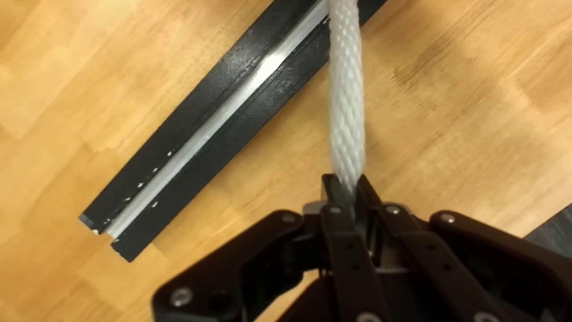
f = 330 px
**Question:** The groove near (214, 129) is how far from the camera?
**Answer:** around 300 mm

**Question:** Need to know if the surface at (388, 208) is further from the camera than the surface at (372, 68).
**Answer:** no

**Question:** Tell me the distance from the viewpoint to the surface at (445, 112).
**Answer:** around 333 mm

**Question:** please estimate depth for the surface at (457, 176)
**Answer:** around 342 mm

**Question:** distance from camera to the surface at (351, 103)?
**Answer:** around 146 mm

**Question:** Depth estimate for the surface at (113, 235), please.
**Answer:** around 326 mm

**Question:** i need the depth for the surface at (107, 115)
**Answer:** around 364 mm

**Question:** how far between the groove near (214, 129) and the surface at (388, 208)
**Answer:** around 207 mm

